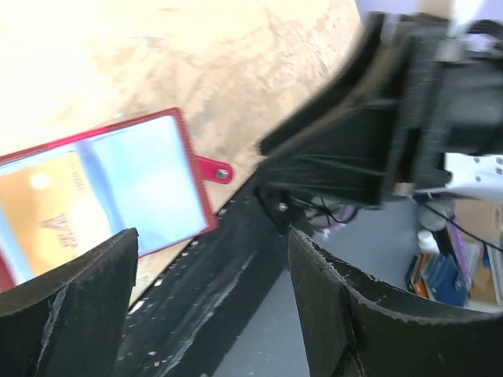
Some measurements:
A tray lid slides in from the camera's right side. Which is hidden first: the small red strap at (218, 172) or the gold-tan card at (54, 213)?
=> The small red strap.
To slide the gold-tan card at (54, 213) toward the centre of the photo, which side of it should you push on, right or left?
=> Left.
